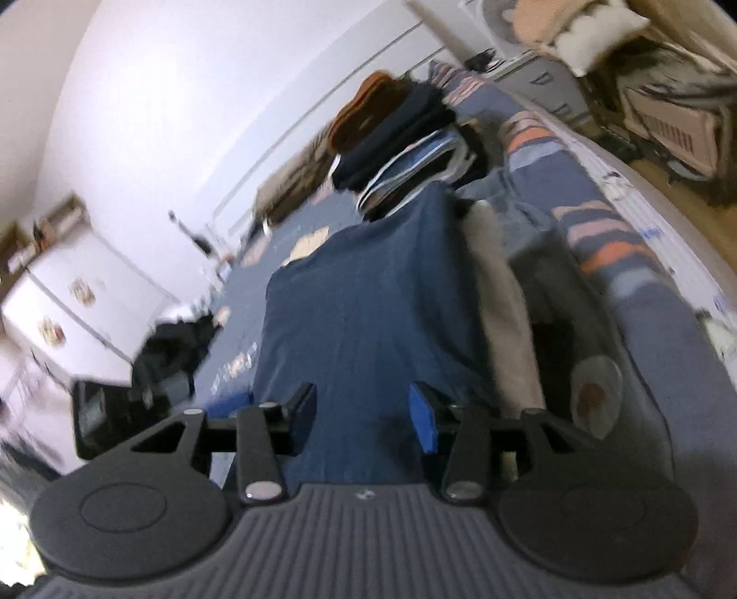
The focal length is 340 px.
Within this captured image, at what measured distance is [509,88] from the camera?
3.649 ft

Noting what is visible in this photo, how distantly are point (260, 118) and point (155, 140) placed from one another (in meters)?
0.84

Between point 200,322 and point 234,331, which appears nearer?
point 234,331

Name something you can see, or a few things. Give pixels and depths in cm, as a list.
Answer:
- grey quilt (240, 363): 77.6 cm
- navy garment (368, 295): 24.6 cm

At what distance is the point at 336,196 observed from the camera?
1.18m

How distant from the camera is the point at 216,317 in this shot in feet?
4.58

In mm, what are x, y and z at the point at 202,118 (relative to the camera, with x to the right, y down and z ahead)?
(-972, -1142, 1656)

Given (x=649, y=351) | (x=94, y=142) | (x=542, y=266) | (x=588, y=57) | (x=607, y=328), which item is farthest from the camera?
(x=94, y=142)

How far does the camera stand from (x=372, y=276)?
0.845 ft

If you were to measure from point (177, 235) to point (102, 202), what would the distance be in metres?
0.83

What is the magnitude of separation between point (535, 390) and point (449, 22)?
5.871 ft

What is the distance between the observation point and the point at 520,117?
55.0 centimetres

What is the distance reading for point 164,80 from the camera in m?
1.47

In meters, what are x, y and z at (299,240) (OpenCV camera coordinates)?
(-0.221, -0.234, 1.134)

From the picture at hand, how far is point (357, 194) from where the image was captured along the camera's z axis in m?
0.63

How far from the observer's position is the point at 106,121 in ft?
5.34

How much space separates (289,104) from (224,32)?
24.33 inches

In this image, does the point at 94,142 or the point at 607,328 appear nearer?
the point at 607,328
